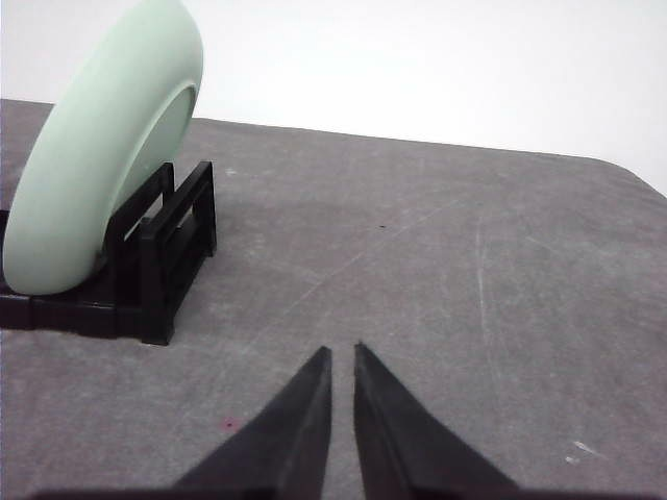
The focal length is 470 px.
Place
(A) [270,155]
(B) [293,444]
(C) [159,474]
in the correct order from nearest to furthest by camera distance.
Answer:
(B) [293,444]
(C) [159,474]
(A) [270,155]

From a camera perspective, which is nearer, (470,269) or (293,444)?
(293,444)

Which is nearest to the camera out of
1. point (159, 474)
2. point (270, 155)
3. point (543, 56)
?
point (159, 474)

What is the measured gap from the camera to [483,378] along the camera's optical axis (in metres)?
0.297

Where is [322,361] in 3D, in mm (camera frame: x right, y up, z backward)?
(-5, -27, -114)

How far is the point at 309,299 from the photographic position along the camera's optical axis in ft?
1.146

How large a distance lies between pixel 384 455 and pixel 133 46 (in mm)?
219

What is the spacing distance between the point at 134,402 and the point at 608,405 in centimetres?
27.5

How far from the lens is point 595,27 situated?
2.022 feet

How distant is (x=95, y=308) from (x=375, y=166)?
0.396m

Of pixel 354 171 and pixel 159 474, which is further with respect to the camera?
pixel 354 171

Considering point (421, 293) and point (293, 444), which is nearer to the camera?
point (293, 444)

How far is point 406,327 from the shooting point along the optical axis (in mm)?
333

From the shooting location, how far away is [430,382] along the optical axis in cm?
28.9

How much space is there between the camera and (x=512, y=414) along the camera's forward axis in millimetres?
274

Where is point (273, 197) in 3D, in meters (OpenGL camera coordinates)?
(-0.072, 0.054, -0.494)

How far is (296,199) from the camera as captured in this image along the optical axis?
49.4 centimetres

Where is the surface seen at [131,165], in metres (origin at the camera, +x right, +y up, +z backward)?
(-0.109, 0.043, -0.244)

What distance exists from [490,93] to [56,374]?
0.614 m

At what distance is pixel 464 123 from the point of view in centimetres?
68.7

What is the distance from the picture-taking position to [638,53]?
630 mm

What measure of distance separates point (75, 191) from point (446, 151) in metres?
0.544

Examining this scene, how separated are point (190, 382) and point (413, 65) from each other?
1.751ft
